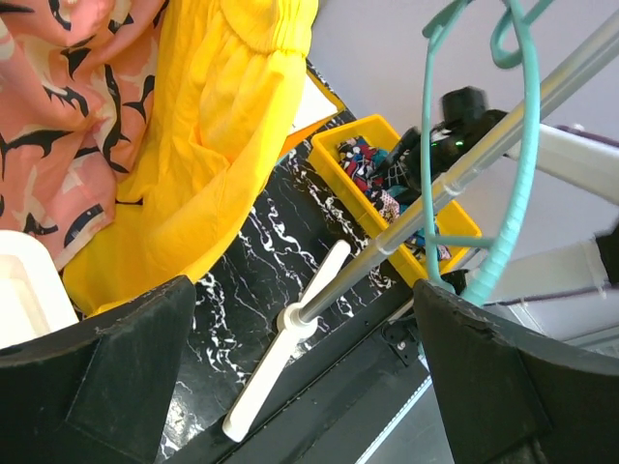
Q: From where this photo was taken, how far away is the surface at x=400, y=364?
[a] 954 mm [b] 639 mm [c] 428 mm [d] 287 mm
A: b
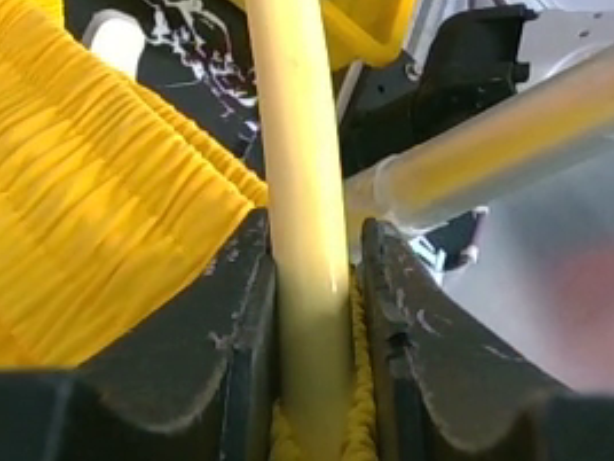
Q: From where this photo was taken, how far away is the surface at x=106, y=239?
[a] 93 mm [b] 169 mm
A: b
